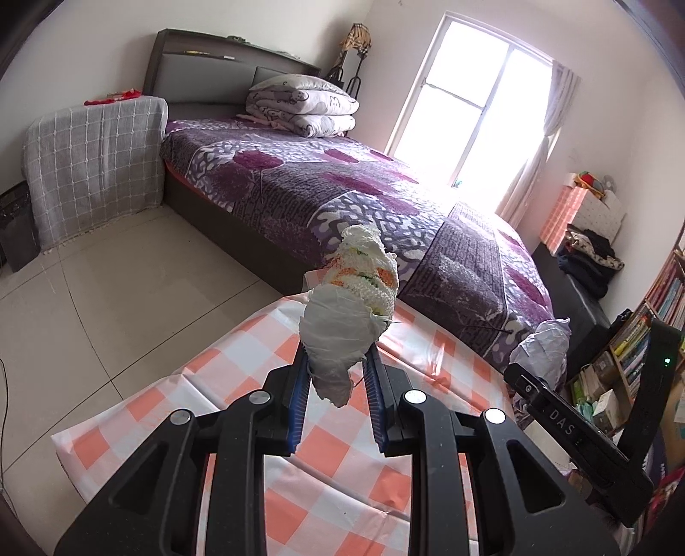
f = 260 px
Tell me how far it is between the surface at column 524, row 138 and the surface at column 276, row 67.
2.22 m
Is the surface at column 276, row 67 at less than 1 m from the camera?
Nope
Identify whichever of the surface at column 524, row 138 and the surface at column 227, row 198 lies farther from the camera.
The surface at column 524, row 138
